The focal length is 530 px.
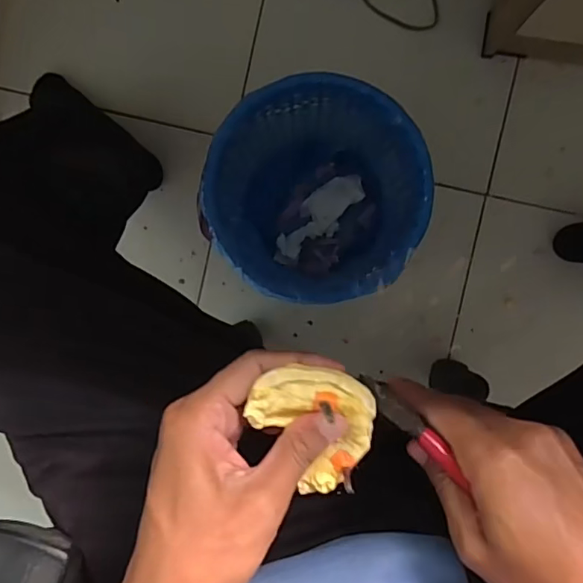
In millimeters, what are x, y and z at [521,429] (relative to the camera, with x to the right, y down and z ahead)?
(112, 67, 258)

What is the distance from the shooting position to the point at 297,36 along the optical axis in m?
0.83

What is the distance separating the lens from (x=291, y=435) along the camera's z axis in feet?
0.82

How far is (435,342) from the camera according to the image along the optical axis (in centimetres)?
82.4

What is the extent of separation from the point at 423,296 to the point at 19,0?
2.501 ft

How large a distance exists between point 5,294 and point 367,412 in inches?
10.75

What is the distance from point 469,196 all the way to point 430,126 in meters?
0.13

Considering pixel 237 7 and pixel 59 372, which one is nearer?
pixel 59 372

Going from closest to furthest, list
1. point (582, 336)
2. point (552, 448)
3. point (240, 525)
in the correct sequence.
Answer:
point (240, 525)
point (552, 448)
point (582, 336)

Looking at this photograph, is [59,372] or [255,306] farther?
[255,306]

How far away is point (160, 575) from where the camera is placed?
0.22 metres

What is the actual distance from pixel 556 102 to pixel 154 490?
2.751 ft

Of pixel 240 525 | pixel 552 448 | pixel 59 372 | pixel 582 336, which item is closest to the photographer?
pixel 240 525

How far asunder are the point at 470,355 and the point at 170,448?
0.68m

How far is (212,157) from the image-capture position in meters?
0.58

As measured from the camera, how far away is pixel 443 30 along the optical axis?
2.644ft

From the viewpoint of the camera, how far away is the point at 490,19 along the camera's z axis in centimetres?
81.1

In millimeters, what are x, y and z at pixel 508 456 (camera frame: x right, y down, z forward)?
(100, 76, 245)

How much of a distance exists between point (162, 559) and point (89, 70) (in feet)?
2.69

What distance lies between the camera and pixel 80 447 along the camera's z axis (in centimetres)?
34.9

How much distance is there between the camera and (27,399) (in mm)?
368

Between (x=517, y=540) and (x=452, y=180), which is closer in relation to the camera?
(x=517, y=540)

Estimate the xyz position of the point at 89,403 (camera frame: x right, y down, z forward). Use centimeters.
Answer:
(-13.8, 7.7, 36.5)
